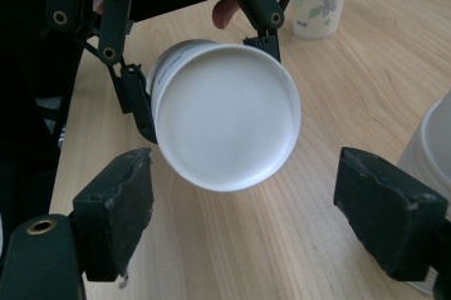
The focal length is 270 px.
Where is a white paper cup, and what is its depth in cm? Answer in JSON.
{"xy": [221, 88], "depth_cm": 9.9}
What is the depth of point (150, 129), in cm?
13.7
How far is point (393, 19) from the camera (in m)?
0.327
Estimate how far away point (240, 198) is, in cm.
21.9
